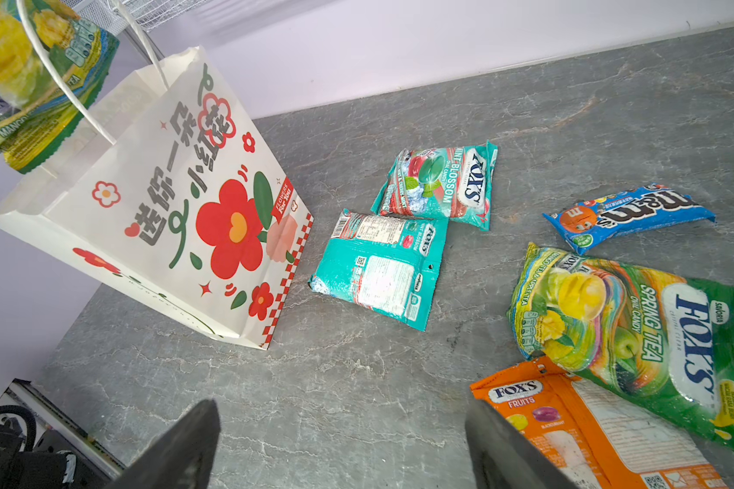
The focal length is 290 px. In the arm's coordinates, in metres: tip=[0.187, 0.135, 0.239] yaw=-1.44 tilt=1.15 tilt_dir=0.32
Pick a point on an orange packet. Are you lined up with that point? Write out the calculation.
Orange packet: at (595, 448)
Where the gripper would land if lowered vertically: (436, 459)
Offset right in the picture ≈ 0.115 m
Offset up in the picture ≈ 0.001 m
Picture right, in the arm's axes = (cos(yaw), sin(yaw)) = (cos(-1.44), sin(-1.44)) = (0.130, -0.991)
Picture up, in the arm's axes = (-sin(yaw), cos(yaw)) = (0.991, 0.130)
Move = offset right × picture right + offset up × picture up = 0.115 × (0.130, -0.991) + 0.001 × (0.991, 0.130) = (0.016, -0.114) m
Goal = tip + move = (0.187, 0.135) + (0.016, -0.114) = (0.203, 0.021) m
Distance to move = √(0.016² + (-0.114)²) = 0.115 m
Lined up (within 0.02 m)? 0.115 ≥ 0.02, so no
